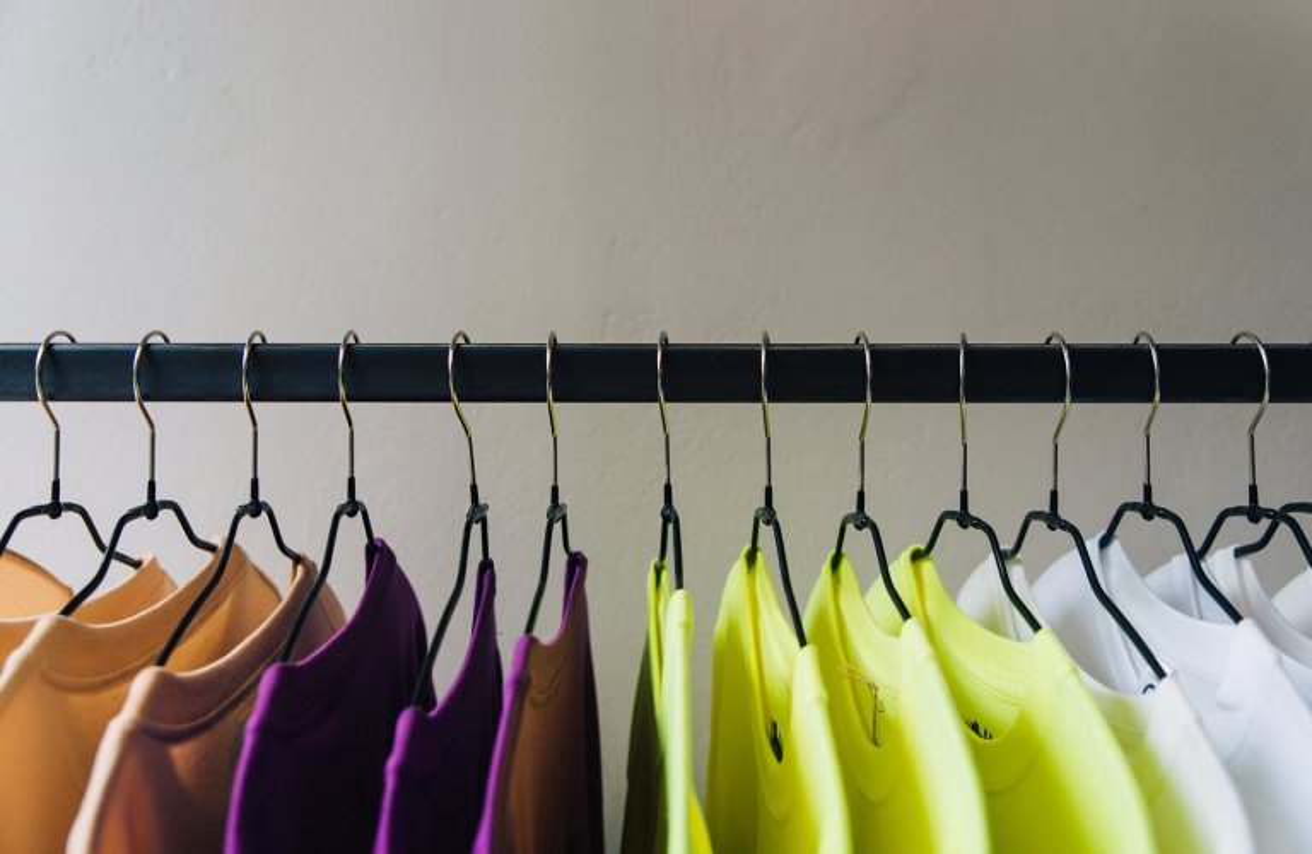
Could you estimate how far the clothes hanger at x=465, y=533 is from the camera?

25.3 inches.

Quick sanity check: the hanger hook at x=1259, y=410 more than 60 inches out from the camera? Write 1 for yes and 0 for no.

0

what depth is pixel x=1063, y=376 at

24.9 inches.

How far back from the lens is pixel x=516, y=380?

25.0 inches.

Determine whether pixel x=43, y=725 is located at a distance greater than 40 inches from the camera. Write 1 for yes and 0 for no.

0

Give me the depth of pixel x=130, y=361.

25.1 inches.

